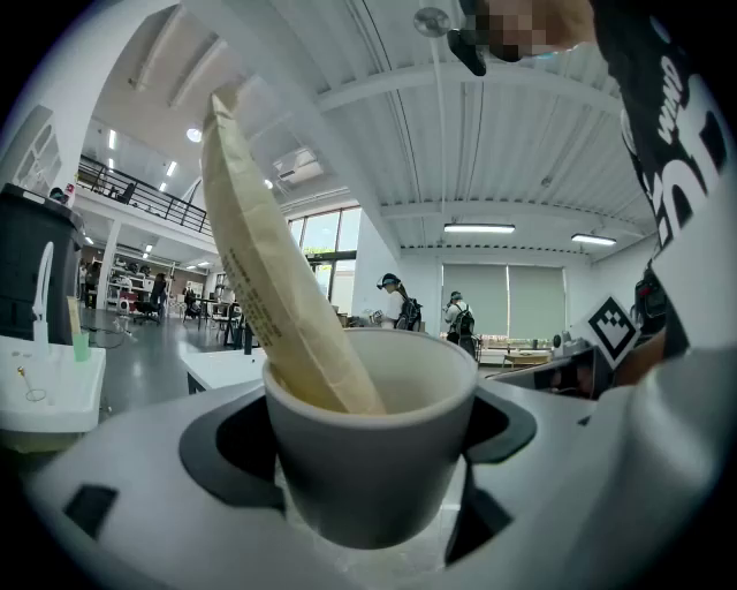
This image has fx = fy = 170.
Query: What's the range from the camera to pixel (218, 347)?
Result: around 2.23 m
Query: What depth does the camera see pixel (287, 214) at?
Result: around 6.27 m
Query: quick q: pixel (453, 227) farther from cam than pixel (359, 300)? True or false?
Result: false
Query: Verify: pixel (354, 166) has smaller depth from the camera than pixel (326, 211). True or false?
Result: true
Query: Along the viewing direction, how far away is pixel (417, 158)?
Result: around 1.72 m
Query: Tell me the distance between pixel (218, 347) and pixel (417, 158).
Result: around 3.93 m
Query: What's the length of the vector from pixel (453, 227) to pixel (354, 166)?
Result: around 1.74 m
